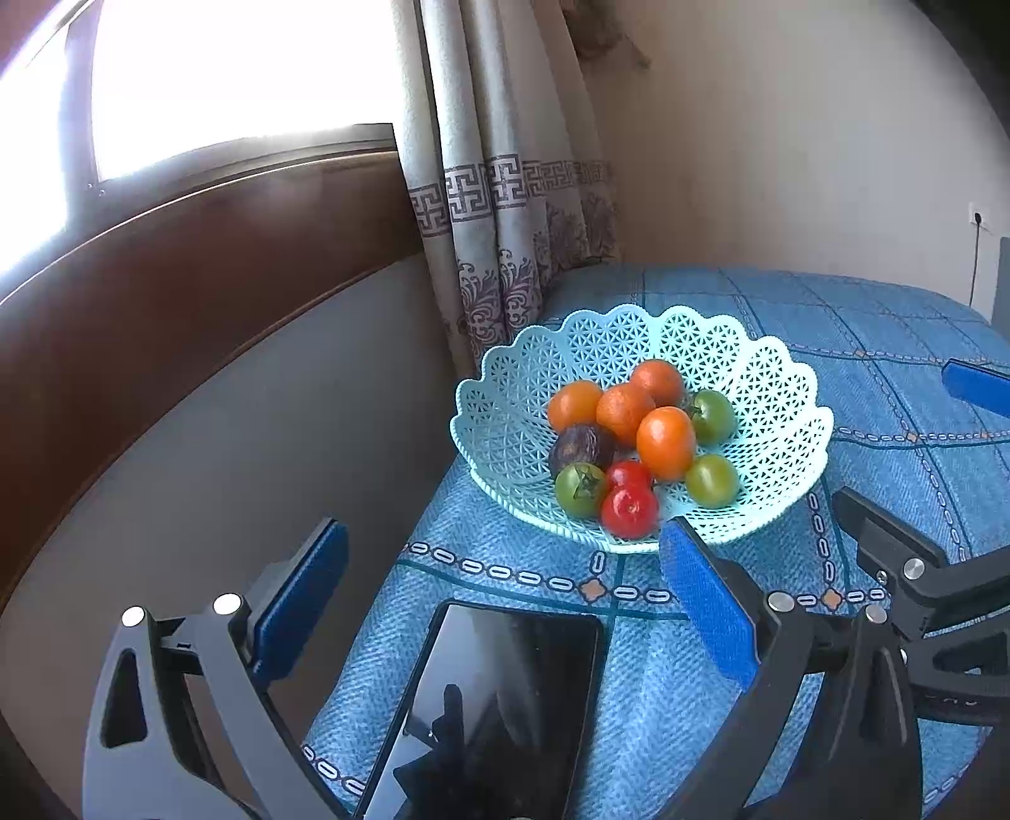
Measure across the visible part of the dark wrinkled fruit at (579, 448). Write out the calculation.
Physical size ≈ 3.9 cm
Endpoints: (549, 453), (615, 444)
Size in pixels = √((615 − 549)² + (453 − 444)²) = 67 px
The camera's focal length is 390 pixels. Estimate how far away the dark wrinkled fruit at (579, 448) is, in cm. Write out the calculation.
Depth = focal length × physical size ÷ size in pixels = 390 × 3.9 ÷ 67 = 22.7 cm
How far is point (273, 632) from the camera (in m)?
0.061
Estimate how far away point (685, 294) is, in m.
0.415
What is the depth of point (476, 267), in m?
0.321
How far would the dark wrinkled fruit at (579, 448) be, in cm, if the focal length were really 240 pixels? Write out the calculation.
Depth = focal length × physical size ÷ size in pixels = 240 × 3.9 ÷ 67 = 14.0 cm
